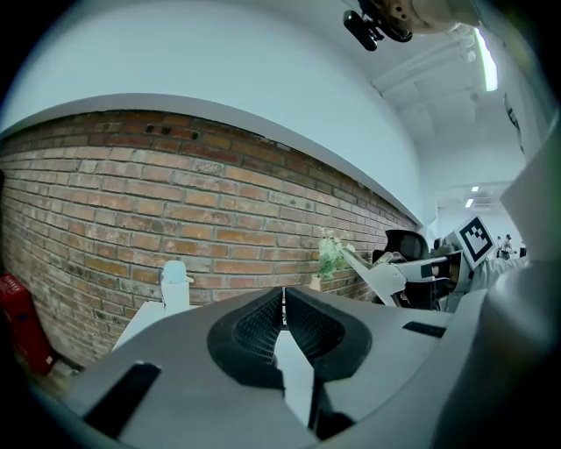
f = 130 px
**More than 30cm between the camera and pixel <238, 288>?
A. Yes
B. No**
A. Yes

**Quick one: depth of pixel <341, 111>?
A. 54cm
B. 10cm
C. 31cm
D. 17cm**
A. 54cm

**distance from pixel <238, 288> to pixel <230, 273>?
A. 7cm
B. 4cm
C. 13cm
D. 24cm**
A. 7cm

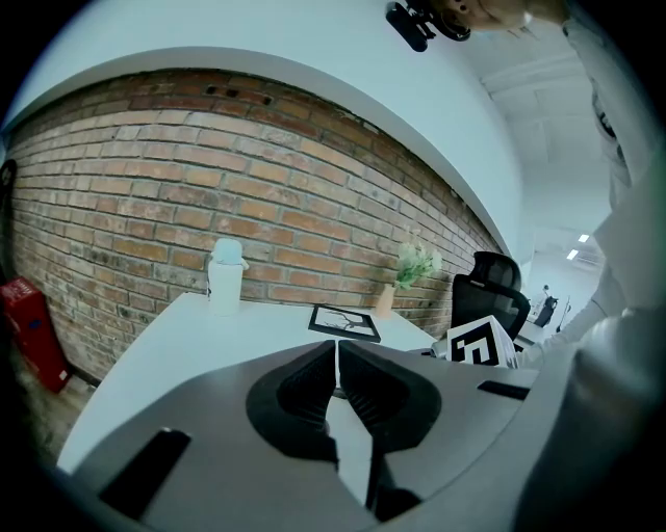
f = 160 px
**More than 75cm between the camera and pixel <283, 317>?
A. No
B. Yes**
A. No

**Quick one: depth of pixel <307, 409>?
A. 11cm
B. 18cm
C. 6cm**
C. 6cm

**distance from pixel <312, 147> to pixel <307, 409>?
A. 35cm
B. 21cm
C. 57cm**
C. 57cm

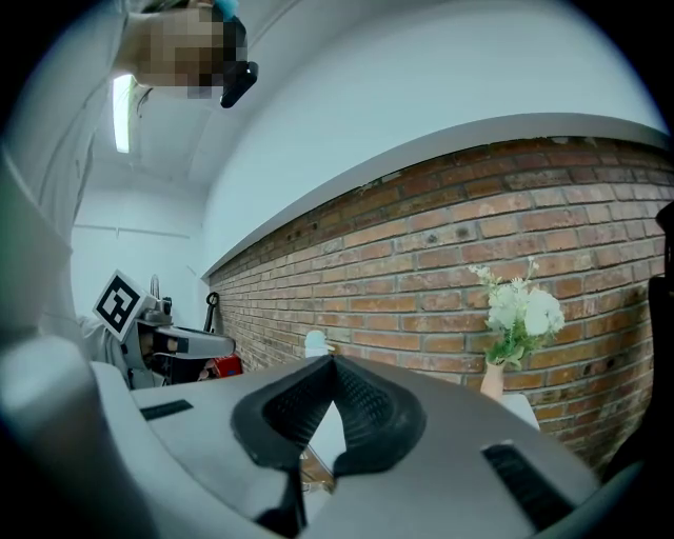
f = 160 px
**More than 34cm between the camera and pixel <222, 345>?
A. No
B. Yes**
A. No

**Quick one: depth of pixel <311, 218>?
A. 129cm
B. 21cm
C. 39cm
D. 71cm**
D. 71cm

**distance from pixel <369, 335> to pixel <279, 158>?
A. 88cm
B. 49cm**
A. 88cm

